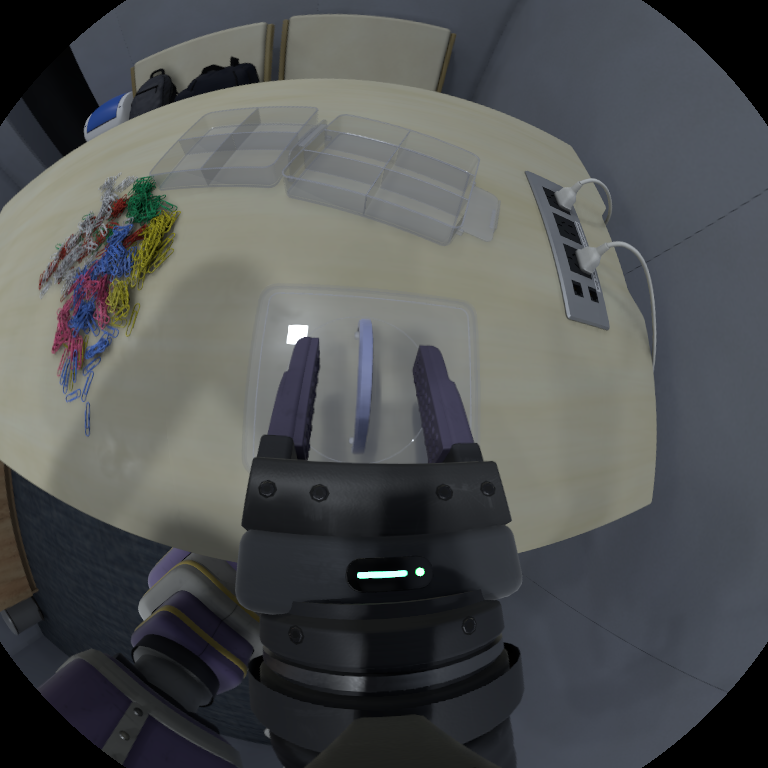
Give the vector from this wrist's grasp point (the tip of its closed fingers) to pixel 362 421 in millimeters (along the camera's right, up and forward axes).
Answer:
(-2, -31, -4)

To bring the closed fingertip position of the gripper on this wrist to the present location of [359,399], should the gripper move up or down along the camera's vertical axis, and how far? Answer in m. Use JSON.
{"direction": "down", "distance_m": 0.021}

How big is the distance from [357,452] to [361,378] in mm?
45

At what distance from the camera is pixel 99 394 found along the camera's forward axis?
0.464ft

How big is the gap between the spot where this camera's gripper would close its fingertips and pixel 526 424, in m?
0.137

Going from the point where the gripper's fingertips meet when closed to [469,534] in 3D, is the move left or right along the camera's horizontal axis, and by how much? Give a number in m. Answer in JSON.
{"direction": "right", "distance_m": 0.028}

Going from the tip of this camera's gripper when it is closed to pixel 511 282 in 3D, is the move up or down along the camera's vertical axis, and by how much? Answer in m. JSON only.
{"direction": "up", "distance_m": 0.071}

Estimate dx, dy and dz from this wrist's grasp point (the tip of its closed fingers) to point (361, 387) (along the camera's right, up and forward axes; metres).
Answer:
(-0.002, -0.015, -0.008)

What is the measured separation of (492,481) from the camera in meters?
0.071

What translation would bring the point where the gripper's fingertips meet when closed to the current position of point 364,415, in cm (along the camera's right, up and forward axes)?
(-0.1, -2.8, -0.5)

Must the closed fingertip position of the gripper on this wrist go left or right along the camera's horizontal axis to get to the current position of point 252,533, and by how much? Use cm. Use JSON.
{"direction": "left", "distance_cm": 2.3}

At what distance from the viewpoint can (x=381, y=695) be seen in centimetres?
2.6

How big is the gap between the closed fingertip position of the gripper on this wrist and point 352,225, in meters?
0.128

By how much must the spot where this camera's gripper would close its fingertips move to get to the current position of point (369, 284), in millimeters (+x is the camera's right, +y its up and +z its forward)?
(-3, 56, 57)

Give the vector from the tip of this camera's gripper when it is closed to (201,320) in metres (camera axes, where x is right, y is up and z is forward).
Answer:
(-0.122, 0.031, 0.036)

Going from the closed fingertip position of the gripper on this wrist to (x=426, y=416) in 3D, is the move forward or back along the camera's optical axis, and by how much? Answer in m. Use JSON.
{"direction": "back", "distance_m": 0.020}

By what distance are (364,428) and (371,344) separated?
0.127 ft

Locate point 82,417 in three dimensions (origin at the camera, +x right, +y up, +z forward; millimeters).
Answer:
(-255, -28, 135)

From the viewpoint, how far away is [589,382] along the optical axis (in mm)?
207
